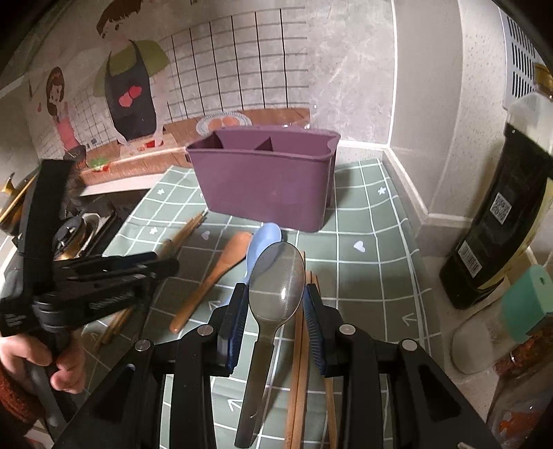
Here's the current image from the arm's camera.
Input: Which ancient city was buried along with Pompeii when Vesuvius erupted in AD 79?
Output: Herculaneum
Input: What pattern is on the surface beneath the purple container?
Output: checked, with white grid lines
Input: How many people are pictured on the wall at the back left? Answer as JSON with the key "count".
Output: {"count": 2}
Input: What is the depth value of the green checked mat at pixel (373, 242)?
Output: approx. 24.2 centimetres
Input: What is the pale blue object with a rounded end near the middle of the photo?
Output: a spoon
